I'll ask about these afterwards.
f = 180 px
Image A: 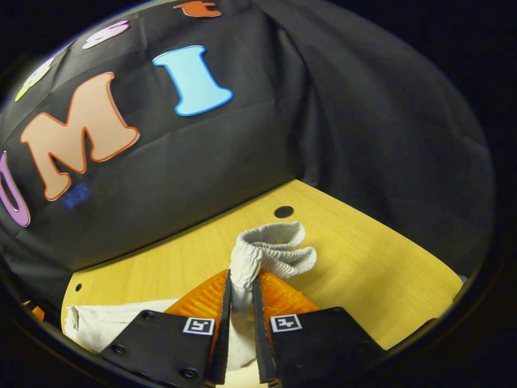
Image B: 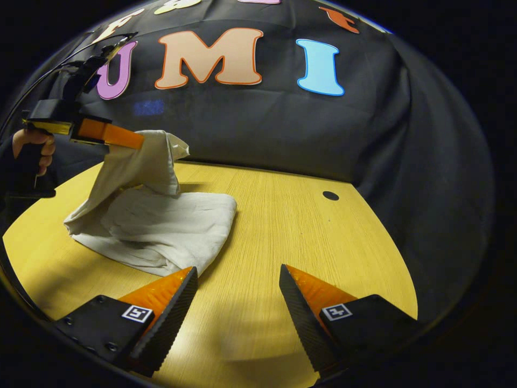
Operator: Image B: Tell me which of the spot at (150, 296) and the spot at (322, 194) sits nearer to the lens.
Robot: spot at (150, 296)
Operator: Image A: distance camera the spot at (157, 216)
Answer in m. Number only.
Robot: 0.430
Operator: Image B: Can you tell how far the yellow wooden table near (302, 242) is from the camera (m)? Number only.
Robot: 0.324
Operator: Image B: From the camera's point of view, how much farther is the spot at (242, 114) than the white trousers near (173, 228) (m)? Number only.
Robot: 0.234
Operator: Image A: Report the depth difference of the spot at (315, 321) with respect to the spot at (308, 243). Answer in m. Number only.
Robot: -0.307
